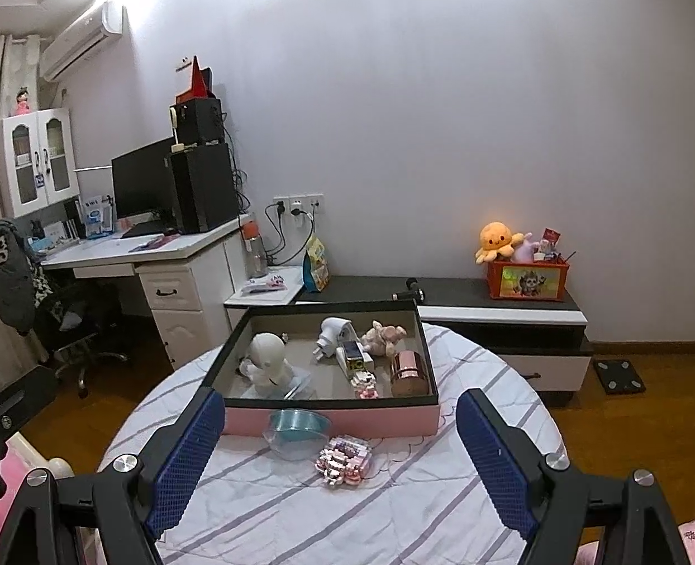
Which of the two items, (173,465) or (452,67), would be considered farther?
(452,67)

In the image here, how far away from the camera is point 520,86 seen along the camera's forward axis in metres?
1.139

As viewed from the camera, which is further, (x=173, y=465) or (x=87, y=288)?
(x=87, y=288)

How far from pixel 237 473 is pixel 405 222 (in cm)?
131.9

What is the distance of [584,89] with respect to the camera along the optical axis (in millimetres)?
1052

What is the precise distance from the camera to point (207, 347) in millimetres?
1343

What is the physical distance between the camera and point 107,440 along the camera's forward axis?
46.15 inches

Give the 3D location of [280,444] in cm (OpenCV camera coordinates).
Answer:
(-7.3, 17.6, 34.2)

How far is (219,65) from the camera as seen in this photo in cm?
137.4

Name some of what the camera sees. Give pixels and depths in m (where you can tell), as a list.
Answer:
- low black-and-white cabinet (501,322): 1.151 m
- pink brick toy (343,460): 0.311 m
- teal ring (296,431)
- white figurine (269,359): 0.376 m
- orange toy box (525,277): 1.234 m
- striped cloth (344,534): 0.249 m

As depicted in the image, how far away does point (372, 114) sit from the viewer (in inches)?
52.81

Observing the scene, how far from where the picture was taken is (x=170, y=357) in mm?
1419

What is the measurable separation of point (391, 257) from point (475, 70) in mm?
932

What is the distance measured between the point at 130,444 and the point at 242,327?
26.0 cm

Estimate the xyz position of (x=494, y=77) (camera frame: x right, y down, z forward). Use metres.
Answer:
(0.609, -0.855, 1.154)

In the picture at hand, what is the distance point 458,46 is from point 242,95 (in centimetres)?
100.1

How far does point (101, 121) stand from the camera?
5.358 feet

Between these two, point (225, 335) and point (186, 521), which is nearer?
point (186, 521)
